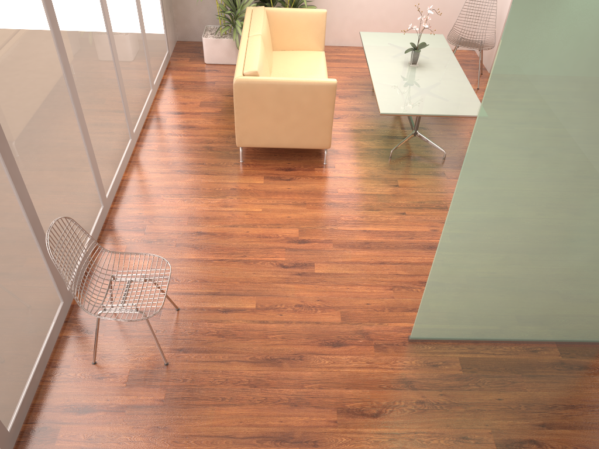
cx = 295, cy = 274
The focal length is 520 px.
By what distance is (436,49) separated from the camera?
545 cm

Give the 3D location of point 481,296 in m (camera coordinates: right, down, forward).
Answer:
(1.11, 0.13, 3.09)

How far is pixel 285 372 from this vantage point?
3.18m

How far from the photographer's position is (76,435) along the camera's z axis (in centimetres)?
285

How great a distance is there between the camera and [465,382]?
3179 millimetres

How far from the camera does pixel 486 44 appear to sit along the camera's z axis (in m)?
6.49

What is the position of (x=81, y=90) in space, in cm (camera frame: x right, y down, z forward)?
(-150, -129, 362)

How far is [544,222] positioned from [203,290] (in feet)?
7.25

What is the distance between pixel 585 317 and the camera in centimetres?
324

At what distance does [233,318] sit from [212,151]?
2103mm

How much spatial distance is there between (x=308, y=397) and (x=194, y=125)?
3328mm

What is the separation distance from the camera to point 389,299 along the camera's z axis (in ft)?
12.0

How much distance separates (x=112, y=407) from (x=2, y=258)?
102 centimetres

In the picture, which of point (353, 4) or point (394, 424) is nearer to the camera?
point (394, 424)

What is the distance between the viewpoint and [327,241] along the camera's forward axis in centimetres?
406

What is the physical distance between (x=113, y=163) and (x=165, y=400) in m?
2.26

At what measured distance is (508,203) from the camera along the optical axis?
2603 millimetres

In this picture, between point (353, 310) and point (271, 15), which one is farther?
point (271, 15)

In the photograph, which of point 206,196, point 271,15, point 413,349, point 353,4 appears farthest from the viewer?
point 353,4

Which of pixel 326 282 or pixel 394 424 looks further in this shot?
pixel 326 282

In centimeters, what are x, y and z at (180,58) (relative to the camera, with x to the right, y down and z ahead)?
(-143, -269, 642)

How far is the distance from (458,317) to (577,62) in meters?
1.60

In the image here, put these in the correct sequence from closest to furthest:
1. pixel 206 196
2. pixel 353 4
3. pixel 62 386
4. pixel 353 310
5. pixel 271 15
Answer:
pixel 62 386 → pixel 353 310 → pixel 206 196 → pixel 271 15 → pixel 353 4
